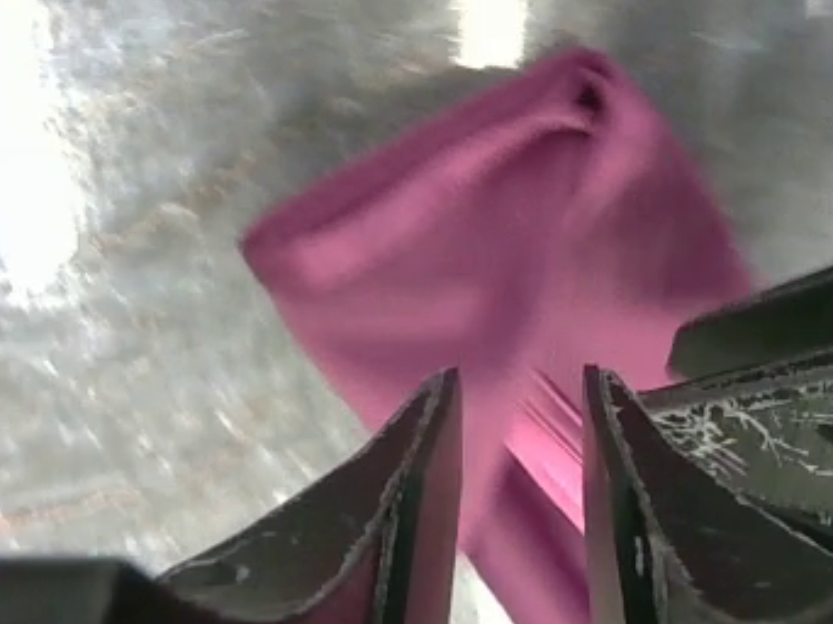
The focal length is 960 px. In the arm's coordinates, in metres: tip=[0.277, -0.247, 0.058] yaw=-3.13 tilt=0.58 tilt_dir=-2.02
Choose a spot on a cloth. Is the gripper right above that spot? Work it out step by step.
Cloth: at (534, 235)
Where the gripper would land: (453, 283)
Error right in the picture ≈ 0.017 m
Error up in the picture ≈ 0.009 m
Picture right, in the arm's axes = (cos(yaw), sin(yaw)) = (cos(-3.13), sin(-3.13)) = (-1.000, -0.012)
Picture up, in the arm's axes = (-sin(yaw), cos(yaw)) = (0.012, -1.000)
Move = error right · picture right + error up · picture up = 0.017 · (-1.000, -0.012) + 0.009 · (0.012, -1.000) = (-0.017, -0.009) m
Target = tip + move = (0.277, -0.247) + (-0.017, -0.009) = (0.260, -0.256) m
Length of the move = √((-0.017)² + (-0.009)²) = 0.019 m
Lined up (within 0.02 m)? 0.019 < 0.02, so yes
